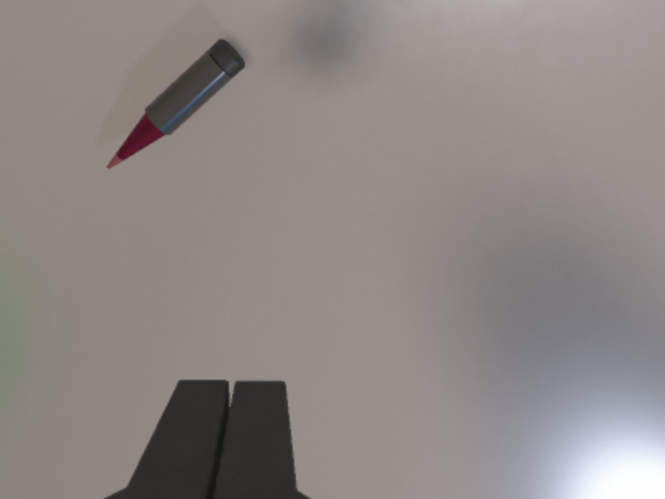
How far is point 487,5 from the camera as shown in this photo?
38.9 cm

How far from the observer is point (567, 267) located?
1.434 feet

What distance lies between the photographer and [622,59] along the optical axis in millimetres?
398

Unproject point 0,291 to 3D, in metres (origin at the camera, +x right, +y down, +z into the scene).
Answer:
(-0.191, 0.024, 0.444)

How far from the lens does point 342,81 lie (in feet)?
1.321

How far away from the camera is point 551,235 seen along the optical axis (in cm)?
43.1

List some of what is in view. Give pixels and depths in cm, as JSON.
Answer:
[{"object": "marker", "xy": [183, 97], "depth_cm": 38.7}]

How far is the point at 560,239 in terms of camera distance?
0.431 m

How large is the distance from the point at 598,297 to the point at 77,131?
304mm

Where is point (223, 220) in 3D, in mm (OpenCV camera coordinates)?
(-61, -16, 428)

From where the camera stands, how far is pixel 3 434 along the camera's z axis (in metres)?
0.475

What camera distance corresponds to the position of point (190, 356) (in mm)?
457
